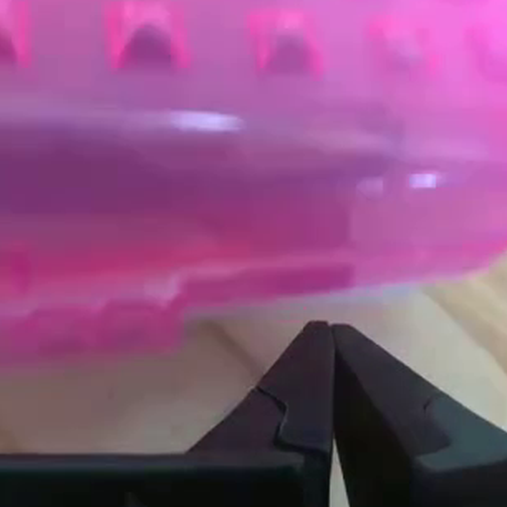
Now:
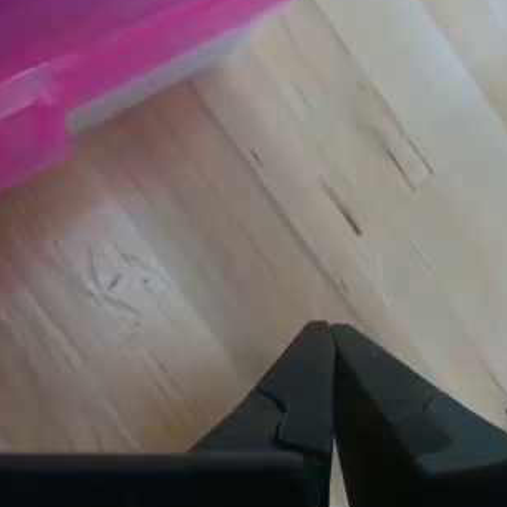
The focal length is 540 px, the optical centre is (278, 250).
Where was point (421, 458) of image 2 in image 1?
on the gripper
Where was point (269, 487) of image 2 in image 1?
on the gripper
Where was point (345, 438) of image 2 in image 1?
on the gripper
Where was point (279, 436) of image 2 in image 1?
on the gripper
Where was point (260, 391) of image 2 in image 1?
on the gripper
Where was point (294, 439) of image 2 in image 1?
on the gripper
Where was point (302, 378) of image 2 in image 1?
on the gripper
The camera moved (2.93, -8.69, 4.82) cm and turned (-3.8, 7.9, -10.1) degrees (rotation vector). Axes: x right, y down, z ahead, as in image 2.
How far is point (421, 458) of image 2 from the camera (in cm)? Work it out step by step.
Same point in image 1: it moves with the camera, so can't triangulate
Depth ~ 5.8 cm
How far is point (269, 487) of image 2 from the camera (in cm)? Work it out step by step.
Same point in image 1: it moves with the camera, so can't triangulate
Depth ~ 3.5 cm
